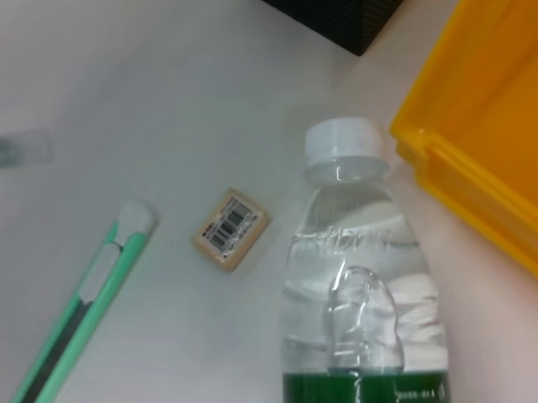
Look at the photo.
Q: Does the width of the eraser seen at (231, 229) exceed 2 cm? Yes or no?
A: Yes.
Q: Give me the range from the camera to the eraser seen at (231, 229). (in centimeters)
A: I'd say 25.1 cm.
